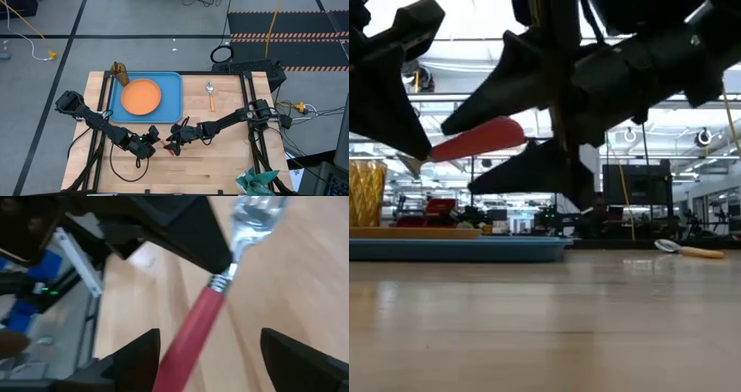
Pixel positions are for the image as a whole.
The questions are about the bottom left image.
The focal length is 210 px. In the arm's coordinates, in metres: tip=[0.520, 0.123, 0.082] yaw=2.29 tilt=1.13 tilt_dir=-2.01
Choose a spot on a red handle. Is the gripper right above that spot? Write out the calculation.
Red handle: at (195, 335)
Going straight down, the gripper lands at: (209, 336)
Error right in the picture ≈ -0.003 m
Error up in the picture ≈ -0.001 m
Picture right, in the arm's axes = (cos(yaw), sin(yaw)) = (cos(2.29), sin(2.29)) = (-0.659, 0.752)
Picture up, in the arm's axes = (-sin(yaw), cos(yaw)) = (-0.752, -0.659)
Move = error right × picture right + error up × picture up = -0.003 × (-0.659, 0.752) + (-0.001) × (-0.752, -0.659) = (0.003, -0.002) m
Target = tip + move = (0.520, 0.123) + (0.003, -0.002) = (0.523, 0.121) m
Distance to move = √(0.003² + (-0.002)²) = 0.004 m
Lined up (within 0.02 m)? 0.004 < 0.02, so yes
